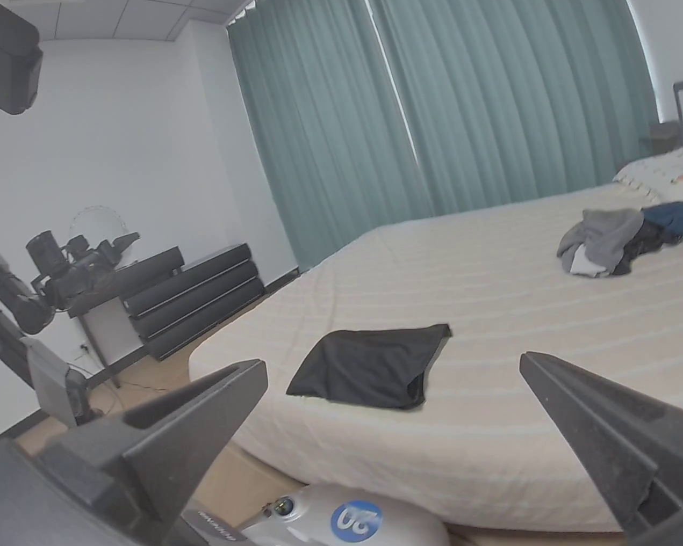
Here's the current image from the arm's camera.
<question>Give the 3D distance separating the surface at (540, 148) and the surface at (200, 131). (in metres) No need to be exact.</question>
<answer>2.97 metres</answer>
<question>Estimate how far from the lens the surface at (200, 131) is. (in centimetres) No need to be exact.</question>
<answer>244 centimetres</answer>
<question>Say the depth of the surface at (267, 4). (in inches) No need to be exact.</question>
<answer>76 inches</answer>
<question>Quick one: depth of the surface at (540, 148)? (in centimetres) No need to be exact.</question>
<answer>136 centimetres</answer>
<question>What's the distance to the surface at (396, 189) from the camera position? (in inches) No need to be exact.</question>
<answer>81 inches</answer>
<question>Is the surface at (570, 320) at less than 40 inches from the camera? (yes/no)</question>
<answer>yes</answer>
